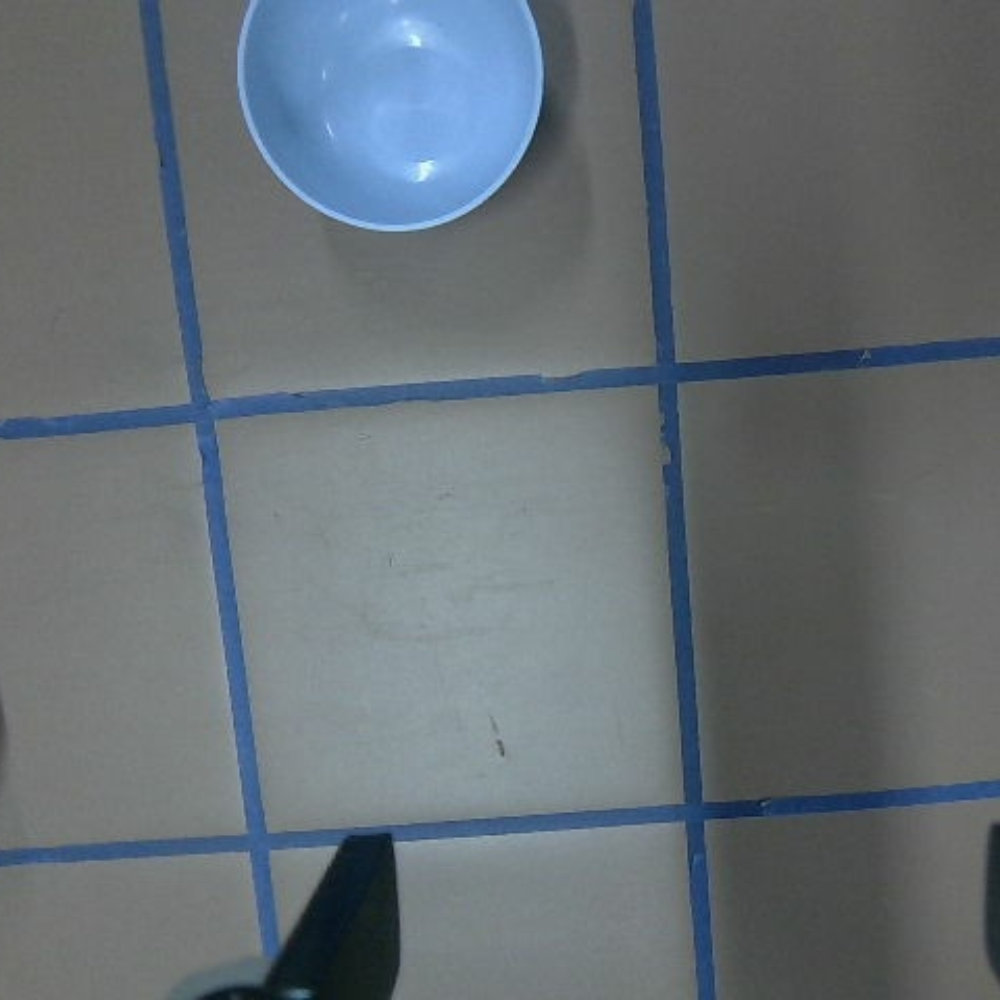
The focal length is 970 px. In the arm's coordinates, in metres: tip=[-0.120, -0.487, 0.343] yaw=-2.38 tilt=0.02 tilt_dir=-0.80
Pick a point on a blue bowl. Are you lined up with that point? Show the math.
Blue bowl: pixel (388, 109)
Spot straight below the gripper: (638, 549)
Error right in the picture ~ -0.119 m
Error up in the picture ~ 0.221 m
Picture right, in the arm's axes = (cos(yaw), sin(yaw)) = (cos(-2.38), sin(-2.38)) = (-0.724, -0.690)
Picture up, in the arm's axes = (-sin(yaw), cos(yaw)) = (0.690, -0.724)
Move = error right * picture right + error up * picture up = -0.119 * (-0.724, -0.690) + 0.221 * (0.690, -0.724) = (0.239, -0.078) m
Target = tip + move = (-0.120, -0.487) + (0.239, -0.078) = (0.119, -0.565) m
Distance to move = sqrt(0.239**2 + (-0.078)**2) = 0.251 m
Lined up (within 0.02 m)? 0.251 >= 0.02, so no
